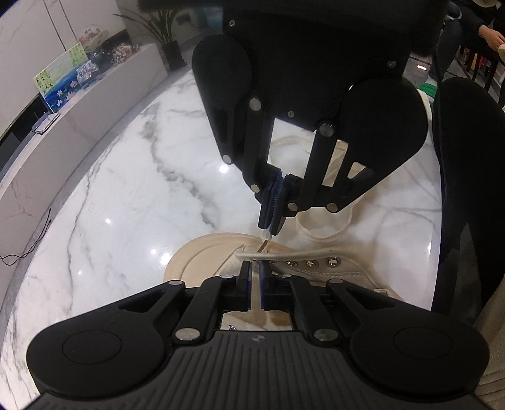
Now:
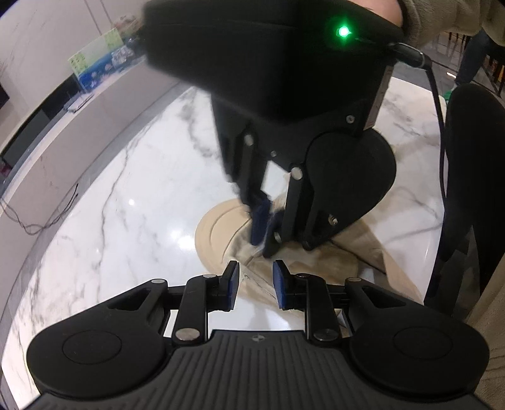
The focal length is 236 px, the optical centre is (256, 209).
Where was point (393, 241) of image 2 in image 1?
[389, 261]
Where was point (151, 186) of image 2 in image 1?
[114, 218]
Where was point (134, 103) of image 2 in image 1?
[101, 121]
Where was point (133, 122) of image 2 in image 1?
[101, 140]
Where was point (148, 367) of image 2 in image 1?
on the gripper
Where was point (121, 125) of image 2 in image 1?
[90, 144]
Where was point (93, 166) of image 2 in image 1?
[64, 190]
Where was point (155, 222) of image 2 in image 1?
[121, 261]
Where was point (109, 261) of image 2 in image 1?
[79, 305]
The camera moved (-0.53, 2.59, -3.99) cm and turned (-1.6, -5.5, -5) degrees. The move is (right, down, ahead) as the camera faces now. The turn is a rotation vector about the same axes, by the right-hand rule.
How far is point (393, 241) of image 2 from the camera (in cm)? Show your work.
In image 1: (389, 261)
Lens distortion: too large to triangulate
Estimated depth ≈ 24.8 cm
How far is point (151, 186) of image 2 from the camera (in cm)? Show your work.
In image 1: (114, 218)
Lens distortion: too large to triangulate
Estimated depth ≈ 36.0 cm
